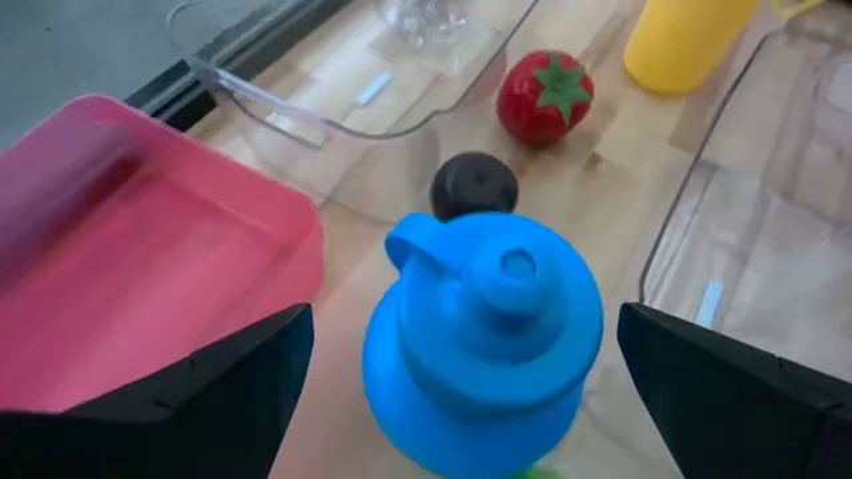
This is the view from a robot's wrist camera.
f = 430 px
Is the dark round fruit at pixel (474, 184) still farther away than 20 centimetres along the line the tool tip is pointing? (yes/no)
No.
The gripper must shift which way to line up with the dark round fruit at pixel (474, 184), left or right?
Right.
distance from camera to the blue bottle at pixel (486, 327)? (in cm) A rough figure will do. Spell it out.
Eight centimetres.
